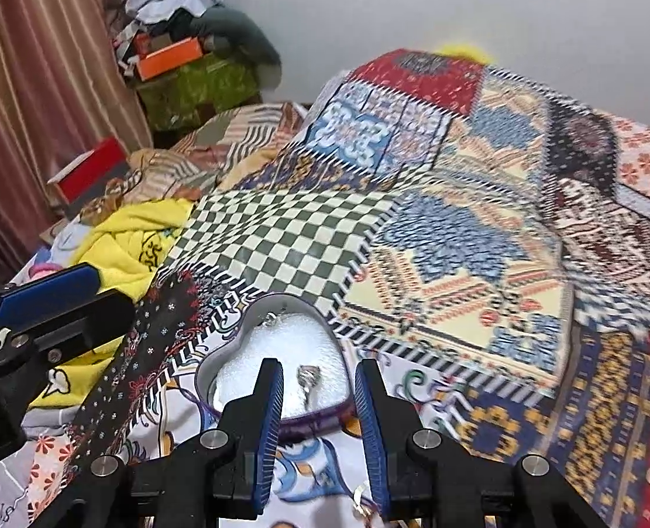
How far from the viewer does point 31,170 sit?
1242 mm

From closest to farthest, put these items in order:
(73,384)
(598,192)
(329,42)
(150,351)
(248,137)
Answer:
(150,351), (73,384), (598,192), (248,137), (329,42)

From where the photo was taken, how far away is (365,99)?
0.59m

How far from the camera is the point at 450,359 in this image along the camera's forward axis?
0.22 meters

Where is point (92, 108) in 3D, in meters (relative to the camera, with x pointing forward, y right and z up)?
(1.392, -1.136, 0.786)

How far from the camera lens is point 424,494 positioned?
2.45 inches

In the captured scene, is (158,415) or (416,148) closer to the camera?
(158,415)

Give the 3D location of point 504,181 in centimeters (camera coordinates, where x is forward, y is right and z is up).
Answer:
(48.6, 27.0, 12.6)

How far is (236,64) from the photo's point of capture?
148.1 cm

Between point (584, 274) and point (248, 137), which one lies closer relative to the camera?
point (584, 274)

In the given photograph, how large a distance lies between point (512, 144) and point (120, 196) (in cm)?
88.8

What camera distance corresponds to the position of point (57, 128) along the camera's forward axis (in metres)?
1.30

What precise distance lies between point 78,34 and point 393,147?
1.72 meters

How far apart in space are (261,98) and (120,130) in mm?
762

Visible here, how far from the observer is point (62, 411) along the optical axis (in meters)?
0.36

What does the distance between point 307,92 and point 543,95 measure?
1300 mm

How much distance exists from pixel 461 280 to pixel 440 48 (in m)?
1.31

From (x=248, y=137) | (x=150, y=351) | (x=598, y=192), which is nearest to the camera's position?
(x=150, y=351)

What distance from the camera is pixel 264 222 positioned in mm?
344

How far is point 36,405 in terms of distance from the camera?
357mm

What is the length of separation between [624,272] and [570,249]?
0.10 meters

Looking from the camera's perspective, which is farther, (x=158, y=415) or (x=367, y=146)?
(x=367, y=146)

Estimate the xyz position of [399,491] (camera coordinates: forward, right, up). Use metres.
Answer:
(0.064, 0.016, -0.047)
